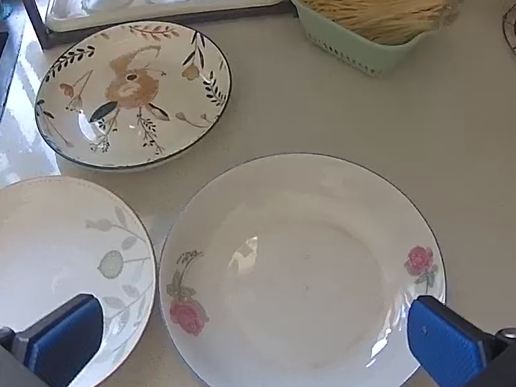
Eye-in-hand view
Prompt: With col = 1 - int(2 * x / width), which index would the colourful floral plate at pixel (133, 92) get, column 0 or column 1?
Response: column 1

Prompt: If the image were rotated 180 degrees, which side would the green basket at pixel (364, 13) be on, right or left?
Response: left

